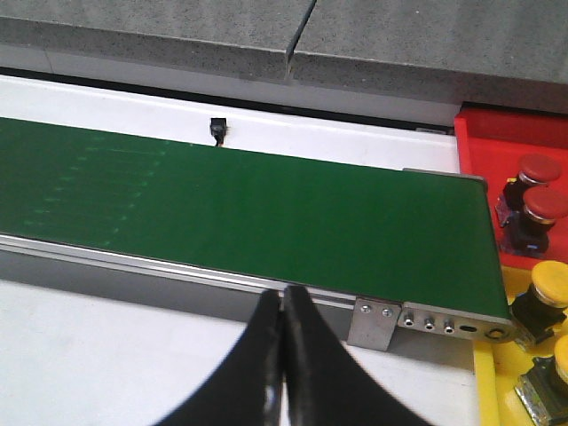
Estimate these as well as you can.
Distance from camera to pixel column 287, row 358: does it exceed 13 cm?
no
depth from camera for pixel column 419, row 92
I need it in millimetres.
543
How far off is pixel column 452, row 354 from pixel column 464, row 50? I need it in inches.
14.8
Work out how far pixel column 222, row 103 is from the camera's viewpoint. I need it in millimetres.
629
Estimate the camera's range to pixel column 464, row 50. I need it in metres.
0.548
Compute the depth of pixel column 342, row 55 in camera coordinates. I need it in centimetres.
53.4
